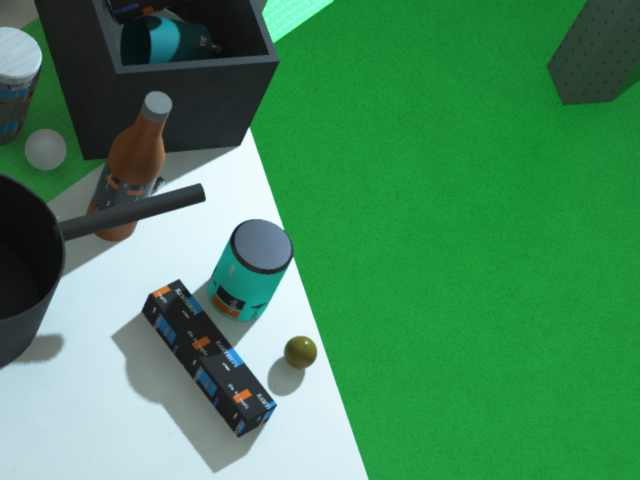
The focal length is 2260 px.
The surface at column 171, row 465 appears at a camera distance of 2.46 m.
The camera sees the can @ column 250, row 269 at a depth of 2.51 m.
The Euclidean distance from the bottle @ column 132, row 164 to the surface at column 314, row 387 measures 0.33 m.
